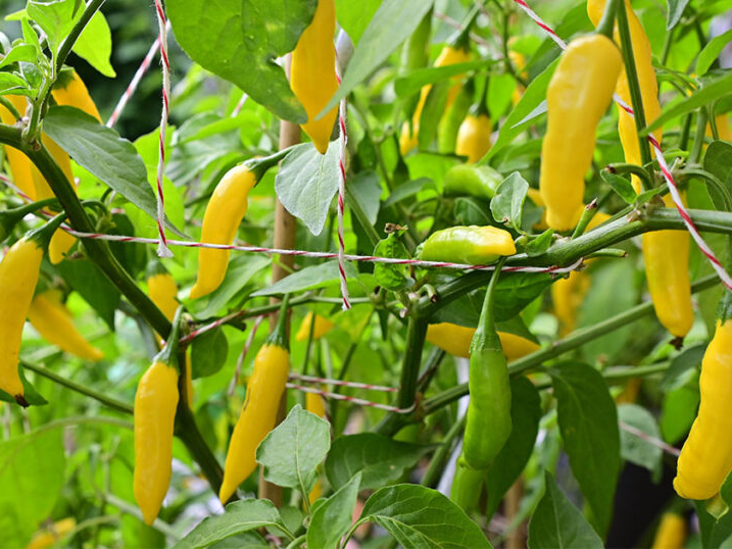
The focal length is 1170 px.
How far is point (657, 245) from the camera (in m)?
0.480
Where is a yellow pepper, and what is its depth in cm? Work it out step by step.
Pixel: (575, 125)
Endpoints: (553, 227), (593, 35)
Apparent span = sqrt((593 - 553)^2 + (227 - 35)^2) = 196 px
Physical span ≈ 6.2 cm
Depth = focal length * physical span / apparent span = 1170 * 6.2 / 196 = 37.0 cm
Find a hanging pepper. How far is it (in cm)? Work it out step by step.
Pixel: (484, 404)
Endpoints: (472, 508), (500, 261)
Apparent span = sqrt((500 - 472)^2 + (508 - 261)^2) = 249 px
Physical span ≈ 9.4 cm
Depth = focal length * physical span / apparent span = 1170 * 9.4 / 249 = 44.2 cm
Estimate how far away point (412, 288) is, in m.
0.481
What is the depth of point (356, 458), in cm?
52.6
